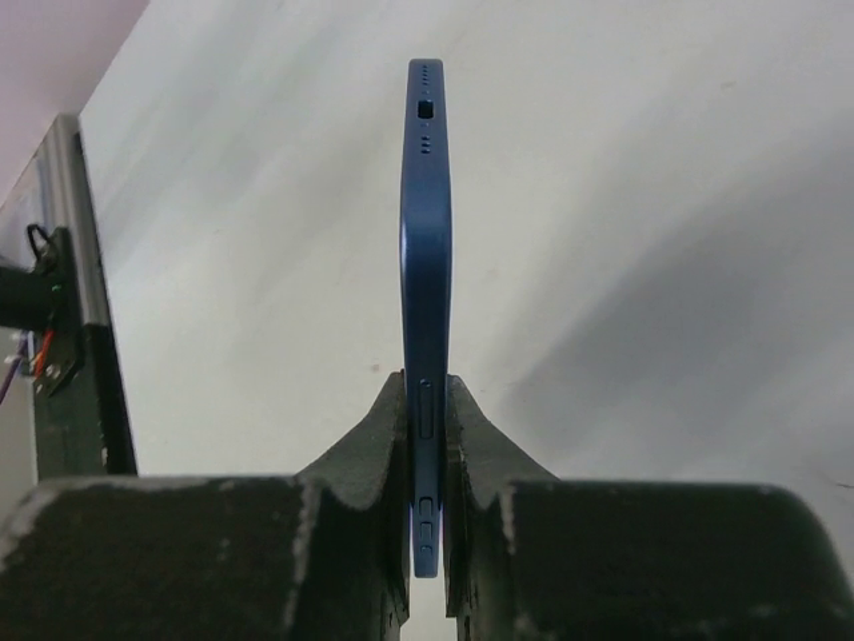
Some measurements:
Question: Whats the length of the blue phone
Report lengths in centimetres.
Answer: 12.7 cm

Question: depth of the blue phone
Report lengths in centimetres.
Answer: 8.6 cm

